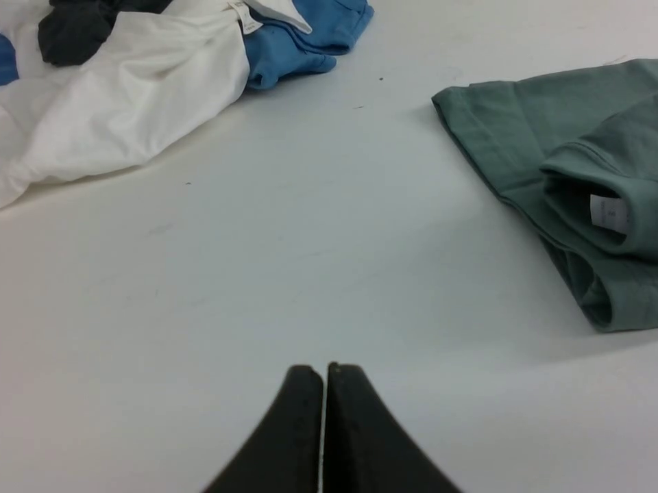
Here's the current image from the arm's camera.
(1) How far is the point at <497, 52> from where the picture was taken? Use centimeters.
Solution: Close to 50.4 cm.
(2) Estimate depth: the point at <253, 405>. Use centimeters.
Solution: It's about 26.5 cm away.
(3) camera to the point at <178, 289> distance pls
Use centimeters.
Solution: 32.6 cm from the camera.
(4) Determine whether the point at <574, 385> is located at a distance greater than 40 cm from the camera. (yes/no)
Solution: no
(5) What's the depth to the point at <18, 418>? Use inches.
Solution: 10.7 in from the camera.
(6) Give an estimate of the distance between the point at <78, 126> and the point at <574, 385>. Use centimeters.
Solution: 33.5 cm
